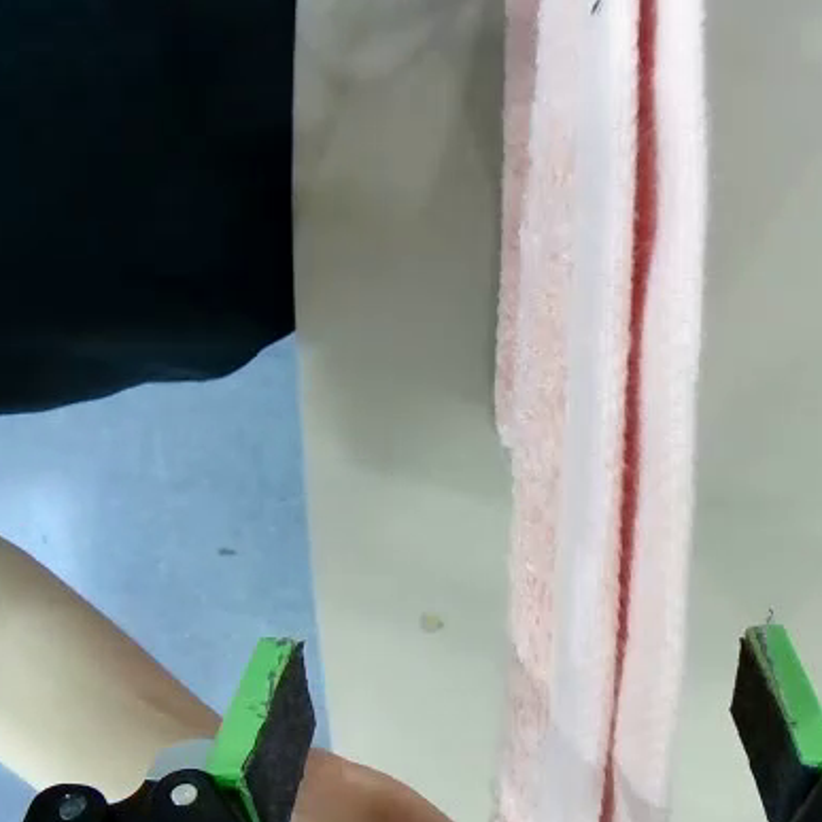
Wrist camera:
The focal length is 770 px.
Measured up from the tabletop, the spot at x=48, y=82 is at 0.204 meters.
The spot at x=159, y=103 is 0.107 meters above the tabletop.
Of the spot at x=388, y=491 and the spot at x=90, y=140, the spot at x=388, y=491 is lower.
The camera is 0.525 meters above the tabletop.
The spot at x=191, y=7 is 0.075 meters above the tabletop.
